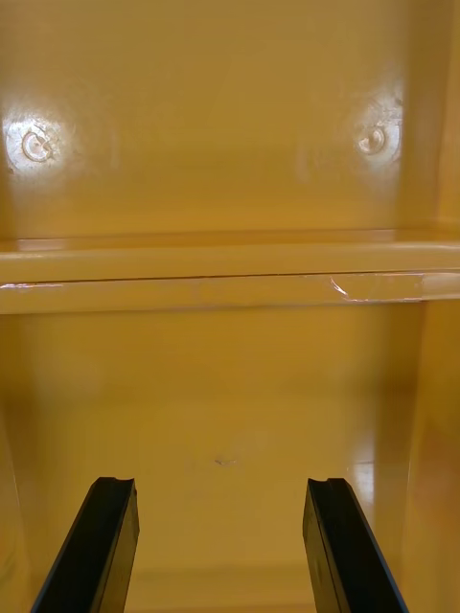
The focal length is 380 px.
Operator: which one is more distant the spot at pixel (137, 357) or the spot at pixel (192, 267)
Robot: spot at pixel (137, 357)
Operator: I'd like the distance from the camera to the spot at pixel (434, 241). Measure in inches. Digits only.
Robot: 7.5
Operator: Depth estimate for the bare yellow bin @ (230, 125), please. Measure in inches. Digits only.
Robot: 9.1
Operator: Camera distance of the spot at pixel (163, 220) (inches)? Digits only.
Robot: 9.6
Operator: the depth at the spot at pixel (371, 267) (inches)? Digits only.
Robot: 7.5
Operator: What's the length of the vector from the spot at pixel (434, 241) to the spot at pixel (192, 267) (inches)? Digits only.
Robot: 4.8
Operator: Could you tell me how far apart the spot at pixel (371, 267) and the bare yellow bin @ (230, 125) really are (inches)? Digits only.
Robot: 4.8
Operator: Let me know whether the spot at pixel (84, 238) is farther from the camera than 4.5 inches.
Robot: yes
